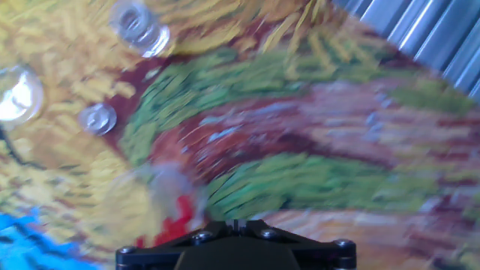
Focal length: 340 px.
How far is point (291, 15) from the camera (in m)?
0.41
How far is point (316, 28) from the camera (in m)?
0.41
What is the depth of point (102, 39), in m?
0.41
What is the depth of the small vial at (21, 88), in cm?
41.0
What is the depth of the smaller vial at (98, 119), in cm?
39.7
